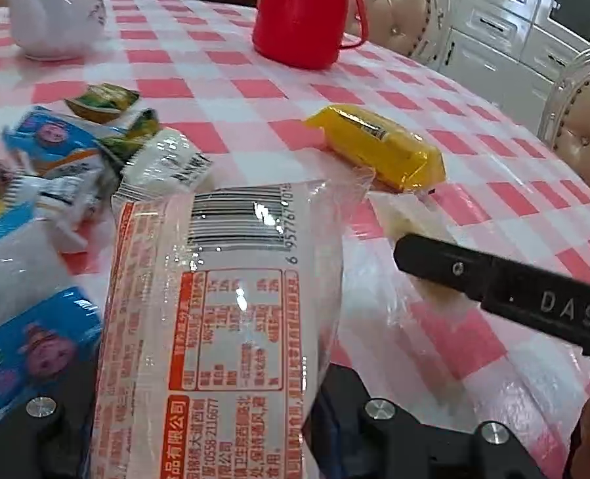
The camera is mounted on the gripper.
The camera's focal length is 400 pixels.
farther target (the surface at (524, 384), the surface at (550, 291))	surface at (524, 384)
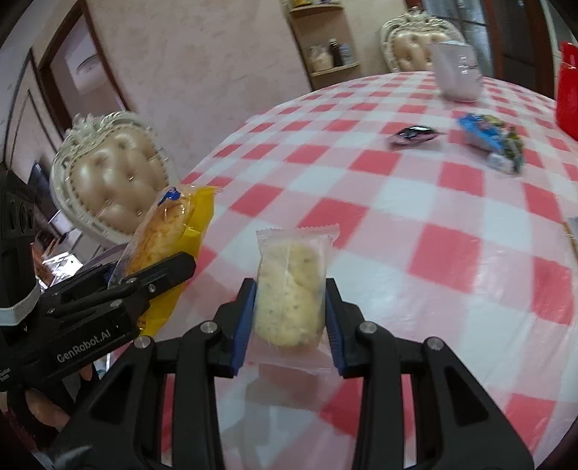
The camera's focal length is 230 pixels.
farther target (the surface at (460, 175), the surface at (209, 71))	surface at (209, 71)
